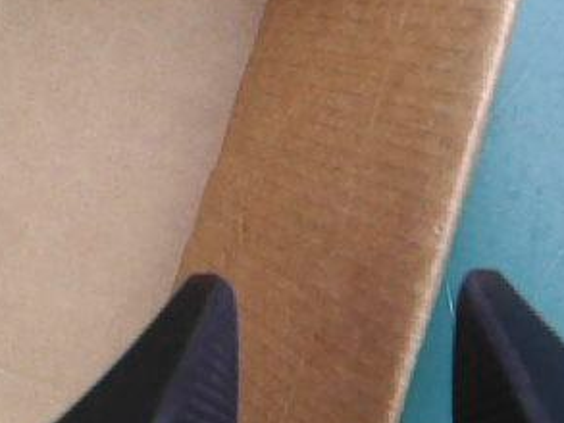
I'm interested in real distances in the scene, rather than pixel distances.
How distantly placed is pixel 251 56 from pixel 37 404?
124 millimetres

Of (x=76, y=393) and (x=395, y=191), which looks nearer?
(x=395, y=191)

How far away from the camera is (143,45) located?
30.1 centimetres

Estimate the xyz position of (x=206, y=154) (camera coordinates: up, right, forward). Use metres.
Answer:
(0.018, -0.023, 0.297)

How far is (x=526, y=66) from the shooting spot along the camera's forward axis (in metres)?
0.283

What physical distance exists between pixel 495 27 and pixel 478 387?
0.083 metres

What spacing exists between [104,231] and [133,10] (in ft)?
0.232

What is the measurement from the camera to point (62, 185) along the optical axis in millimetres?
304

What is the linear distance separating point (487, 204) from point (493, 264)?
18 mm

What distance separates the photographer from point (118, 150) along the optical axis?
0.302 meters

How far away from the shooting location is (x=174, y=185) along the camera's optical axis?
299 mm

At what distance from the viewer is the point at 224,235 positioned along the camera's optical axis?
10.37 inches

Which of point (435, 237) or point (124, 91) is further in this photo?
point (124, 91)

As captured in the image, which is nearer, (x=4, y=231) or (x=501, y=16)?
(x=501, y=16)

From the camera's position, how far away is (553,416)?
3.39 inches

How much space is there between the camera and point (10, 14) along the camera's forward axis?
0.308m

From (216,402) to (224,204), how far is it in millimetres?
166

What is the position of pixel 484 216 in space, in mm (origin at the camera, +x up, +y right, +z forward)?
(-1, 60, 284)

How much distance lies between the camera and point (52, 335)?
11.98 inches

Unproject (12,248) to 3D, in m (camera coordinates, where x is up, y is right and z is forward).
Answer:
(-0.011, -0.084, 0.307)
